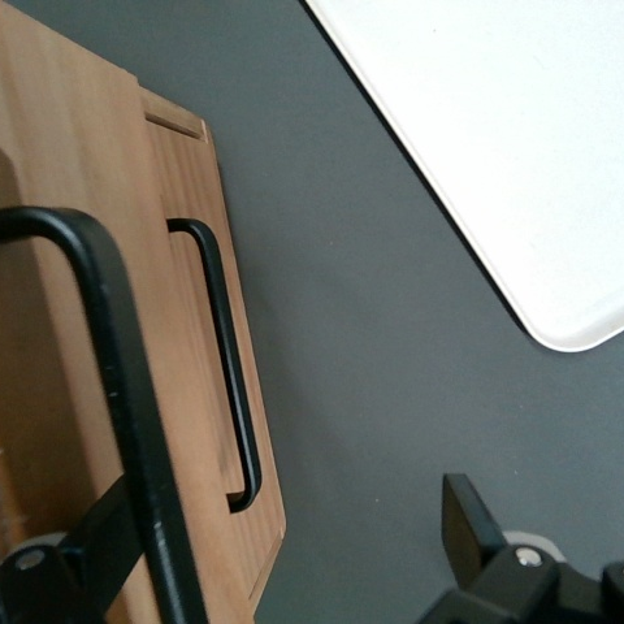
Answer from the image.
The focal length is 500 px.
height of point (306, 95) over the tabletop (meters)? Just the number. 0.000
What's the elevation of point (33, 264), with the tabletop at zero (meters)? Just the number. 0.262
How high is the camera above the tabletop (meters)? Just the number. 0.384
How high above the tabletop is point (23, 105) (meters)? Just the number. 0.248
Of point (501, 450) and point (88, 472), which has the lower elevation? point (501, 450)
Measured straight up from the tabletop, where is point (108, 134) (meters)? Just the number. 0.201
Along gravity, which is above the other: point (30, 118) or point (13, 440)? point (13, 440)
